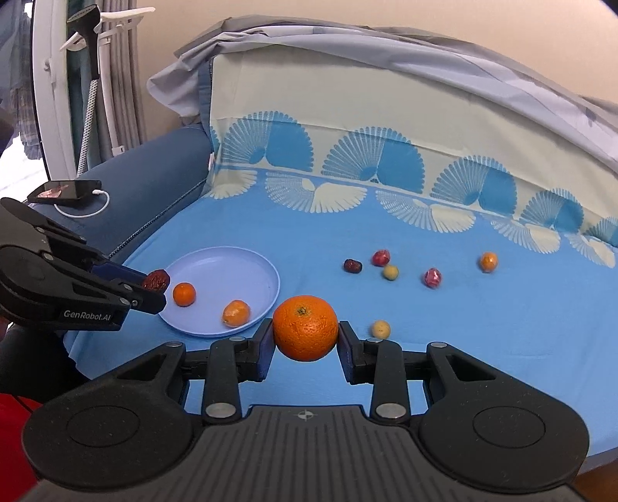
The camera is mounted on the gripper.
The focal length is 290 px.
farther from camera: the spot at <460, 152> or the spot at <466, 423>? Reply in plain English.
Of the spot at <460, 152> and the spot at <466, 423>, the one with the larger depth is the spot at <460, 152>.

How far does the camera sit from the spot at <413, 134>? Round it. Reply in plain English.
Relative to the camera, the spot at <413, 134> sits at a depth of 66 centimeters.

What's the distance from my viewpoint to the spot at <129, 197>? Round it. Reply in plain English.
Seen from the camera, the spot at <129, 197> lies at a depth of 47 centimeters.

How far off is the spot at <470, 412> from whoever took this picture? Round it. Reply in plain English.
Relative to the camera, the spot at <470, 412> sits at a depth of 5 centimeters.

